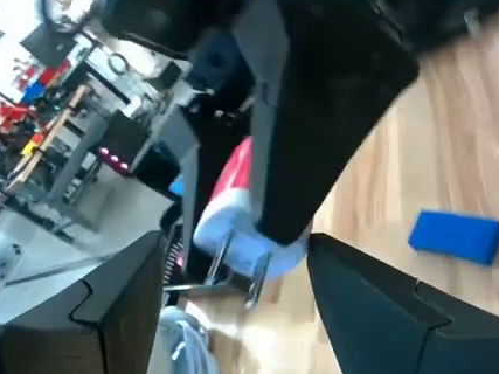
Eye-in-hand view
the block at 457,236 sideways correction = right 0.19 m
